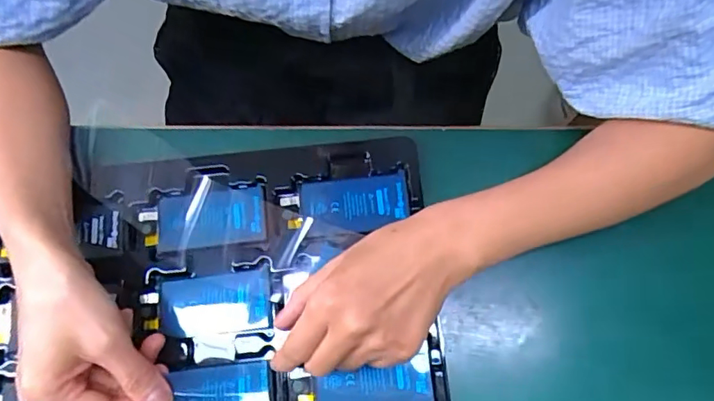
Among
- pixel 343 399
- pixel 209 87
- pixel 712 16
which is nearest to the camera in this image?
pixel 712 16

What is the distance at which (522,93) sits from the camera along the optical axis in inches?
43.37

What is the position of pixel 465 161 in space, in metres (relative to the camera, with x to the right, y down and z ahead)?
(0.083, -0.030, 0.402)

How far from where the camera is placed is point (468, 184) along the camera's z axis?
1.300 ft

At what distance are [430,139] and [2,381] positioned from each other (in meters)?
0.356

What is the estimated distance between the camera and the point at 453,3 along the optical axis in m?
0.401

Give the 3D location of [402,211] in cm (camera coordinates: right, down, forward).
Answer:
(3.4, 0.9, 39.3)

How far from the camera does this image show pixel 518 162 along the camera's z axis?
0.390 m

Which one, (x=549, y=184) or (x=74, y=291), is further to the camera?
(x=549, y=184)

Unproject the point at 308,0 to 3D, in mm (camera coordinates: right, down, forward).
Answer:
(-34, -143, 373)

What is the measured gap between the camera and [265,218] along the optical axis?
15.55 inches

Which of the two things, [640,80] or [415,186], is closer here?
[640,80]

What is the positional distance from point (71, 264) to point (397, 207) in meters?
0.221

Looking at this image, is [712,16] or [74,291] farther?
[74,291]

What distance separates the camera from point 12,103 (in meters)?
0.371

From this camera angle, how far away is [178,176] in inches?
15.49

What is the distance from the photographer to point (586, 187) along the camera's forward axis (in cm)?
36.6

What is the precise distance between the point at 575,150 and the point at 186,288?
299 mm

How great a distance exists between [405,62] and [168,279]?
29.0 centimetres

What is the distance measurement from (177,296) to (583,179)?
0.993 feet

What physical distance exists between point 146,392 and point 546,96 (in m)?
0.972

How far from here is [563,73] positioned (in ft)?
1.201

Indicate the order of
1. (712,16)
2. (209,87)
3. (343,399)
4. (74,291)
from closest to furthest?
(712,16) → (74,291) → (343,399) → (209,87)
